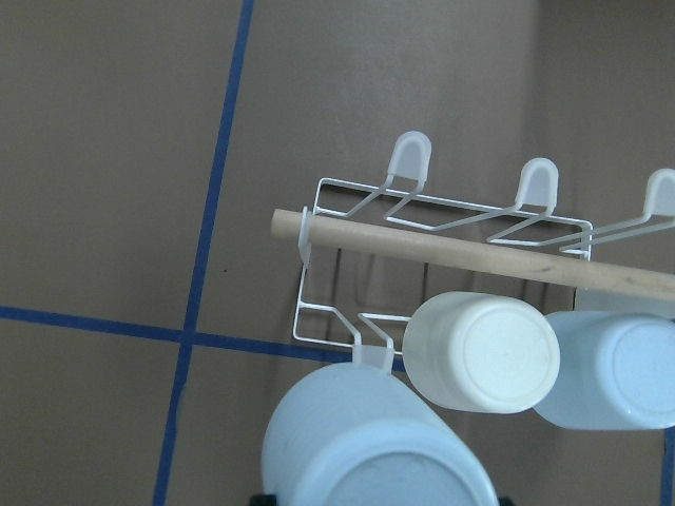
The segment joining the surface at x=166, y=274 and the surface at x=146, y=19 has a length of 9 inches.
In camera coordinates, the surface at x=154, y=306 has a depth of 15 inches.
From the lens, the surface at x=32, y=186 is about 16 inches away.
Weighing the surface at x=344, y=424 against the surface at x=166, y=274 for camera distance, the nearer is the surface at x=344, y=424.
